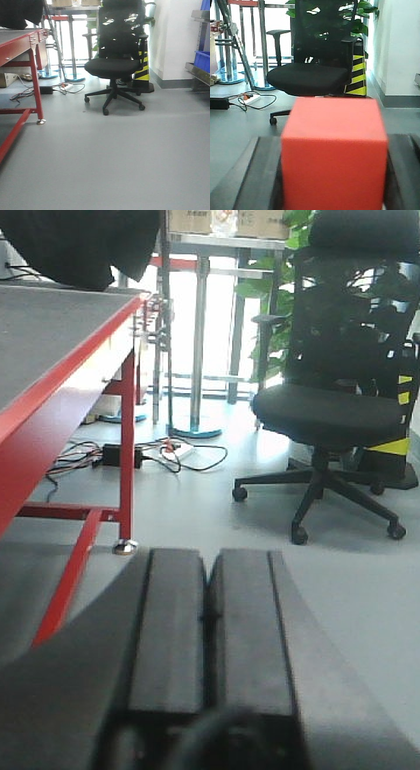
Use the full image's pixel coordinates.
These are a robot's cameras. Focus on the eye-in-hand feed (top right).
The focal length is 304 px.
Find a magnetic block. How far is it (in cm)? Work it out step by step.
Position in the image: (334, 159)
Edges: (280, 159), (386, 162)
Size in the image = sqrt((386 - 280)^2 + (162 - 159)^2) = 106 px
Real size: about 3.0 cm
Depth = focal length * real size / size in the image = 304 * 3.0 / 106 = 8.6 cm
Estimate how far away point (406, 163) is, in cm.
8.7
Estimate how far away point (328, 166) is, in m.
0.087
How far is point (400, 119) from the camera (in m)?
2.406
